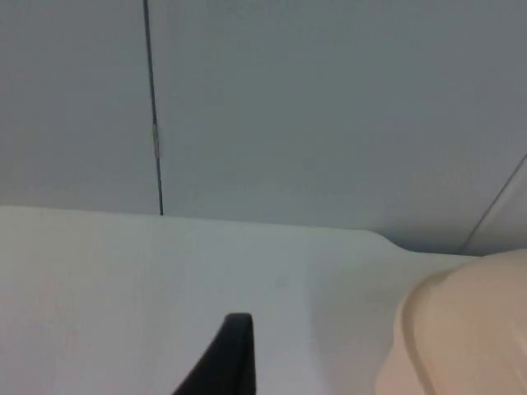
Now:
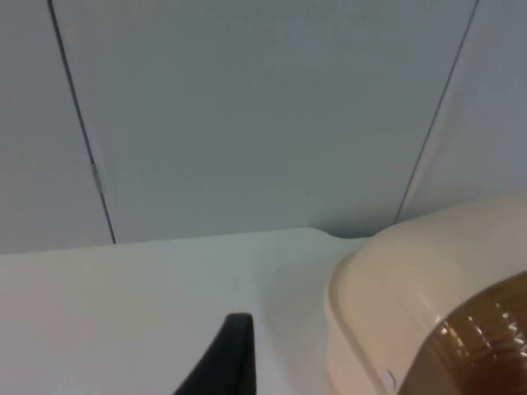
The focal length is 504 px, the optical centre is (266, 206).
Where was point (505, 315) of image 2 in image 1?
out of view
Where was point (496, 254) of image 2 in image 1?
out of view
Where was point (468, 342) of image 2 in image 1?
out of view
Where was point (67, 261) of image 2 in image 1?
[109, 224]
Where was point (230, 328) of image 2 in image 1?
on the gripper
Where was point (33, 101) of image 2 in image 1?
[103, 44]
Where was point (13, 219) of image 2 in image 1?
[60, 171]
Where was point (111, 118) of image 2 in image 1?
[184, 77]
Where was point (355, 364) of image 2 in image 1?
out of view
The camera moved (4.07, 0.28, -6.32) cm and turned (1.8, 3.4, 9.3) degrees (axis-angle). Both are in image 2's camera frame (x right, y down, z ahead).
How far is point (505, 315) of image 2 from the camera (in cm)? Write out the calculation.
In image 1: out of view, so can't triangulate
Depth ≈ 35.4 cm
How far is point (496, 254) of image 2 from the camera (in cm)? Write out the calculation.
In image 1: out of view, so can't triangulate
Depth ≈ 36.5 cm
